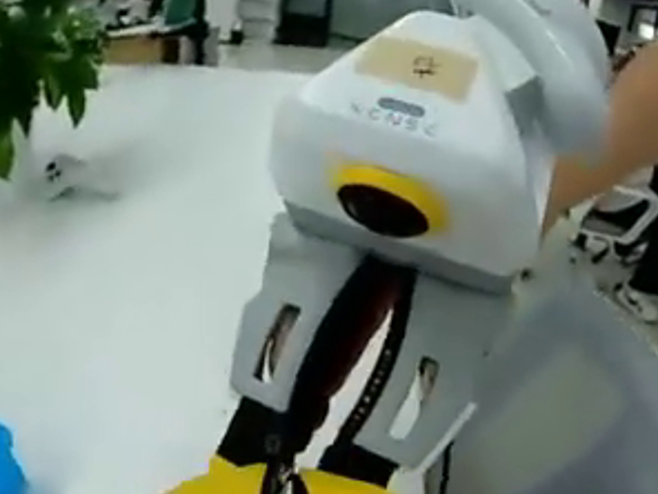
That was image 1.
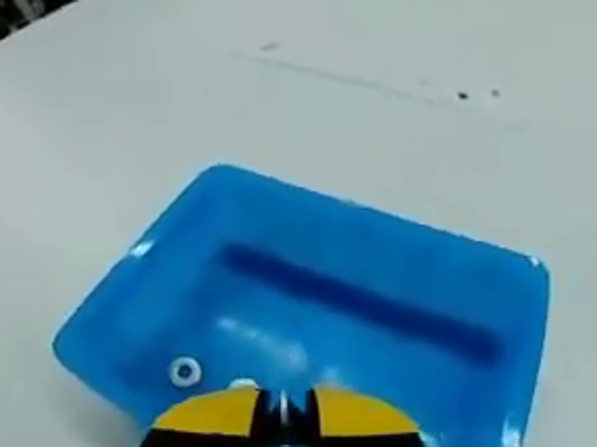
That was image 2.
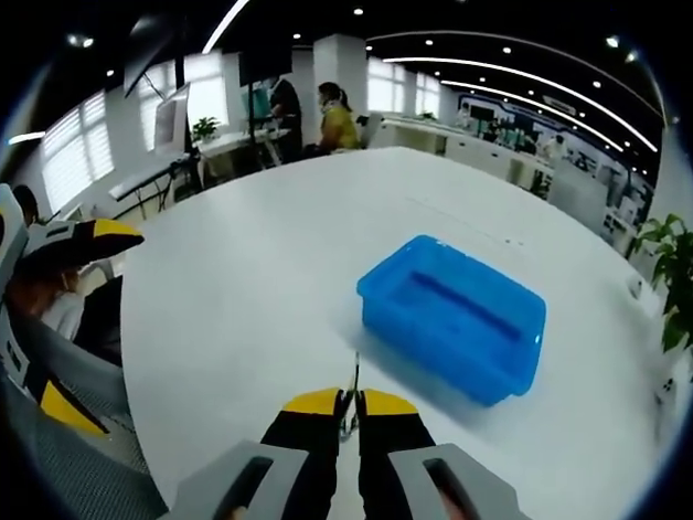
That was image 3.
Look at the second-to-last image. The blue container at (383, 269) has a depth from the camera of twenty centimetres.
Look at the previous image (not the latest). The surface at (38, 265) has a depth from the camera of twenty-four centimetres.
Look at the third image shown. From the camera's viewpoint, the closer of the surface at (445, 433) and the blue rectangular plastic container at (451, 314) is the surface at (445, 433).
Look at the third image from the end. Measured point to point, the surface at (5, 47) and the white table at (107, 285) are thirty-three centimetres apart.
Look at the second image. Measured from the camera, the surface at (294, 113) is thirty-four centimetres away.
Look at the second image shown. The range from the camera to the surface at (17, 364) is nineteen centimetres.
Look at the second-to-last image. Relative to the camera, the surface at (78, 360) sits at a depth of fourteen centimetres.
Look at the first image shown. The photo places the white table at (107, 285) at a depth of forty-five centimetres.
